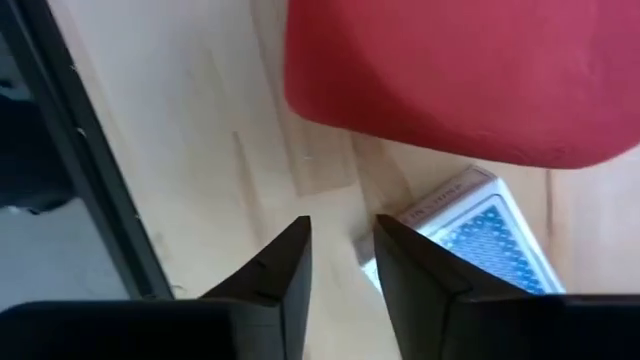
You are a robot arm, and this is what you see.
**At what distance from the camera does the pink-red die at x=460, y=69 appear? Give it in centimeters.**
Somewhere near 5cm.

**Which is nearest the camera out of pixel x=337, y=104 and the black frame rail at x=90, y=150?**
Pixel x=337, y=104 is the nearer one.

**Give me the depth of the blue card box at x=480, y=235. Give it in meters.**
Its depth is about 0.13m.

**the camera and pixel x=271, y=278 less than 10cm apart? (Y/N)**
Y

